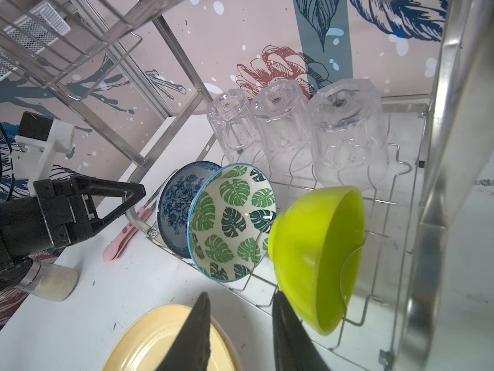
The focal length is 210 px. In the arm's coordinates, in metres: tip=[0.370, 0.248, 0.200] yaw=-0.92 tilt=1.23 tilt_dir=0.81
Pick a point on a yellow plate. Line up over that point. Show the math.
Yellow plate: pixel (140, 351)
Going straight down, the gripper lands at: (311, 346)
Gap right in the image ≈ -0.217 m
Gap up in the image ≈ 0.003 m
Image right, in the arm's axes = (cos(yaw), sin(yaw)) = (cos(-0.92), sin(-0.92)) = (0.606, -0.796)
Image up, in the arm's axes = (-sin(yaw), cos(yaw)) = (0.796, 0.606)
Move = gap right × image right + gap up × image up = -0.217 × (0.606, -0.796) + 0.003 × (0.796, 0.606) = (-0.129, 0.175) m
Target = tip + move = (0.370, 0.248) + (-0.129, 0.175) = (0.241, 0.423) m
Distance to move = √((-0.129)² + 0.175²) = 0.217 m
Lined up before the move (within 0.02 m)? 0.217 ≥ 0.02, so no
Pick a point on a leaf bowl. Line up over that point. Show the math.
Leaf bowl: pixel (231, 218)
Going straight down, the gripper lands at: (311, 346)
Gap right in the image ≈ -0.065 m
Gap up in the image ≈ 0.127 m
Image right, in the arm's axes = (cos(yaw), sin(yaw)) = (cos(-0.92), sin(-0.92)) = (0.606, -0.796)
Image up, in the arm's axes = (-sin(yaw), cos(yaw)) = (0.796, 0.606)
Move = gap right × image right + gap up × image up = -0.065 × (0.606, -0.796) + 0.127 × (0.796, 0.606) = (0.062, 0.129) m
Target = tip + move = (0.370, 0.248) + (0.062, 0.129) = (0.432, 0.377) m
Distance to move = √(0.062² + 0.129²) = 0.143 m
Lined up before the move (within 0.02 m)? 0.143 ≥ 0.02, so no
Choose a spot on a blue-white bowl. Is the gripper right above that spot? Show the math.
Blue-white bowl: pixel (182, 188)
Going straight down, the gripper lands at: (311, 346)
Gap right in the image ≈ -0.119 m
Gap up in the image ≈ 0.160 m
Image right, in the arm's axes = (cos(yaw), sin(yaw)) = (cos(-0.92), sin(-0.92)) = (0.606, -0.796)
Image up, in the arm's axes = (-sin(yaw), cos(yaw)) = (0.796, 0.606)
Move = gap right × image right + gap up × image up = -0.119 × (0.606, -0.796) + 0.160 × (0.796, 0.606) = (0.055, 0.192) m
Target = tip + move = (0.370, 0.248) + (0.055, 0.192) = (0.425, 0.440) m
Distance to move = √(0.055² + 0.192²) = 0.200 m
Lined up (within 0.02 m)? 0.200 ≥ 0.02, so no
